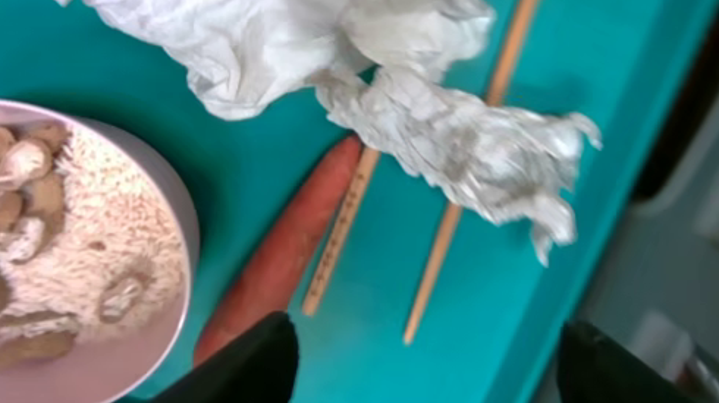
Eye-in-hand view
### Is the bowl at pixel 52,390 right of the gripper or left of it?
Left!

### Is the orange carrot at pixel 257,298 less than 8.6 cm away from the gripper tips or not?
No

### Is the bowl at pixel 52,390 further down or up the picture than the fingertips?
Down.

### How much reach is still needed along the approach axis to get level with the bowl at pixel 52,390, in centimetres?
Approximately 5.6 cm.

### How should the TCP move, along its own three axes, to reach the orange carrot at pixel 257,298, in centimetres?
Left: 7.2 cm, down: 6.5 cm, forward: 8.5 cm.

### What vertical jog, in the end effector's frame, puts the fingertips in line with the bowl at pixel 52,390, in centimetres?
Down: 8.6 cm.

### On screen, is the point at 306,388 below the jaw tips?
Yes.

